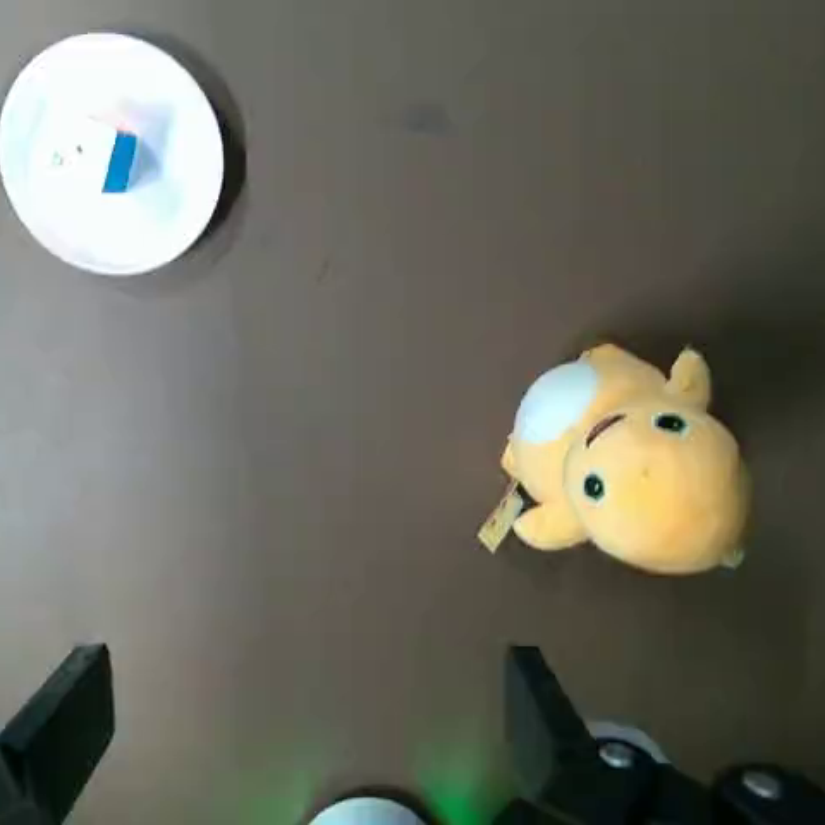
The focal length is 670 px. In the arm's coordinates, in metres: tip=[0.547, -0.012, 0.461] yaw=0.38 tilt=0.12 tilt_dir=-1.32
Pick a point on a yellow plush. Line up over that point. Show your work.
Yellow plush: at (621, 456)
Going straight down, the gripper lands at: (350, 358)
Error right in the image: about 0.170 m
Error up in the image: about -0.031 m
Image right, in the arm's axes = (cos(yaw), sin(yaw)) = (cos(0.38), sin(0.38)) = (0.929, 0.371)
Image up, in the arm's axes = (-sin(yaw), cos(yaw)) = (-0.371, 0.929)
Move = error right * image right + error up * image up = 0.170 * (0.929, 0.371) + (-0.031) * (-0.371, 0.929) = (0.169, 0.034) m
Target = tip + move = (0.547, -0.012) + (0.169, 0.034) = (0.716, 0.022) m
Distance to move = sqrt(0.169^2 + 0.034^2) = 0.172 m
Lined up already (within 0.02 m)? 0.172 >= 0.02, so no
